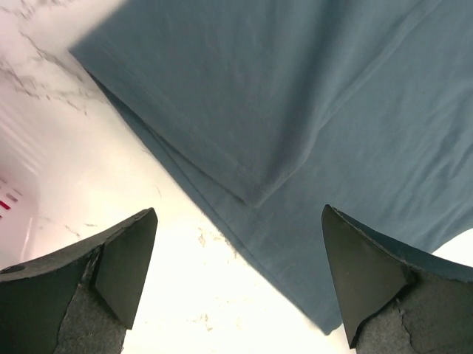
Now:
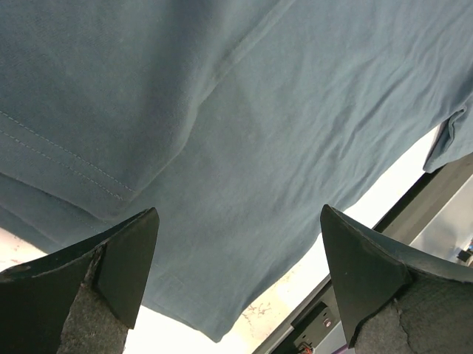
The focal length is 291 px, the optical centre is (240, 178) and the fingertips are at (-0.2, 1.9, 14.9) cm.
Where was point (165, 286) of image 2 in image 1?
[285, 270]
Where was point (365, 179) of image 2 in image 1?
out of view
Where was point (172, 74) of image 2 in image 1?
[300, 111]
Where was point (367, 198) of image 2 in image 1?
out of view
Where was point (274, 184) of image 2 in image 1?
[381, 195]
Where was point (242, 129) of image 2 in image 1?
[351, 149]
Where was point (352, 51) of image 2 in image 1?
[457, 80]
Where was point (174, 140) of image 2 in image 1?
[300, 155]
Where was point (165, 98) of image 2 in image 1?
[295, 127]
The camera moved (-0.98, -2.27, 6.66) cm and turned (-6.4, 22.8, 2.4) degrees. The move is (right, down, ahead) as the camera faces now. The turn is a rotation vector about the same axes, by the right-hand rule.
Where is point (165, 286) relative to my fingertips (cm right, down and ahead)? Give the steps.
Match in image 1: (285, 270)
Lens distortion: small
Corrected for the turn = (285, 270) rotated by (6.4, -22.8, -2.4) degrees = (171, 237)
Disparity in y = 237 - 286 = -49 px
Pixels from centre = 237 - 178 = 59 px
Depth = (focal length * move down - pixels from centre * move ahead) / disparity = (291 * (-2.27) - 59 * 6.66) / (-49) = (-660.57 - 392.94) / (-49) = -1053.51 / (-49) = 21.5 cm
Right of the camera ~ -5.6 cm
Down from the camera ~ 8.1 cm
Offset = (right, down, depth) - fingertips = (-5.6, 8.1, 21.5) - (-0.2, 1.9, 14.9) = (-5.4, 6.2, 6.6) cm
Between the fingers? no
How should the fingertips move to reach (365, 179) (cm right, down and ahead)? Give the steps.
Match in image 1: out of view, so can't triangulate
Estimated depth ~ 28.9 cm
Right of the camera = (x - centre x) * depth / focal length = (365 - 240) * 28.9 / 291 = 12.4 cm
Down from the camera = (y - centre y) * depth / focal length = (179 - 178) * 28.9 / 291 = 0.1 cm
Offset = (right, down, depth) - fingertips = (12.4, 0.1, 28.9) - (-0.2, 1.9, 14.9) = (12.6, -1.8, 14.0) cm
Between the fingers? no
